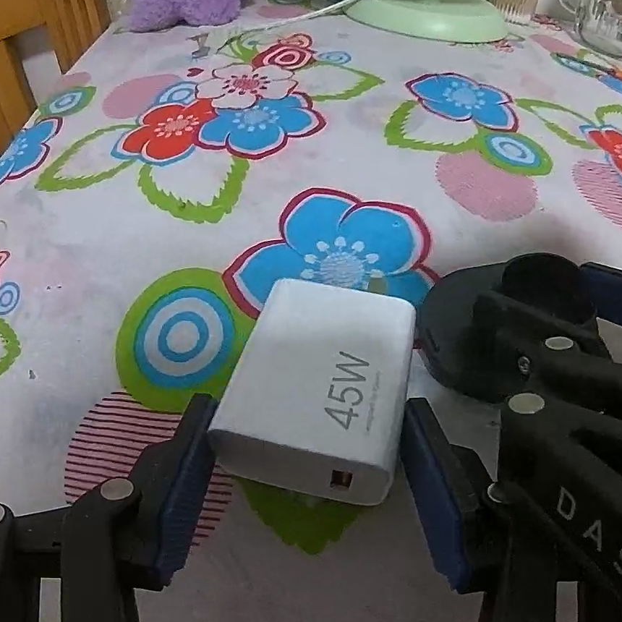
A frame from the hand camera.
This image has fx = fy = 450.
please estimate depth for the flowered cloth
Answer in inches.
8.2 inches.
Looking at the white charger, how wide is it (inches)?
1.7 inches.
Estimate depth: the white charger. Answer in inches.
4.2 inches.
